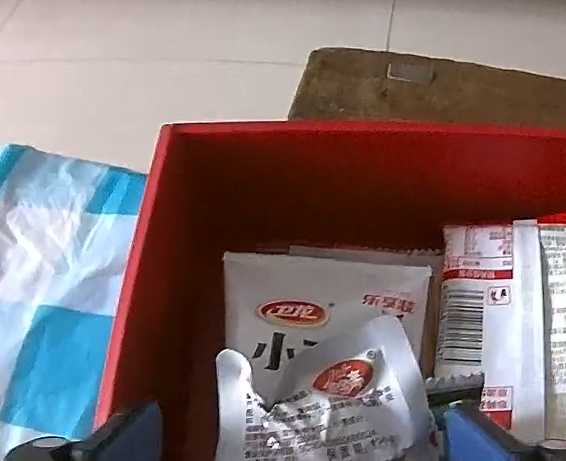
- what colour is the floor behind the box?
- pale beige
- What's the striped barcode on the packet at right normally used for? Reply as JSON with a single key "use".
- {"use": "scanning to identify the product"}
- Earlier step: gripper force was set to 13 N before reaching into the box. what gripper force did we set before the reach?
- The gripper force was set to 13 N.
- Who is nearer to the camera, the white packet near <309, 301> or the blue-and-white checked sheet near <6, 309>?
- the white packet
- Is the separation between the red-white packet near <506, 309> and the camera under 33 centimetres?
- yes
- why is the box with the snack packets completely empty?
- It isn't empty, there are several snack packets inside it.
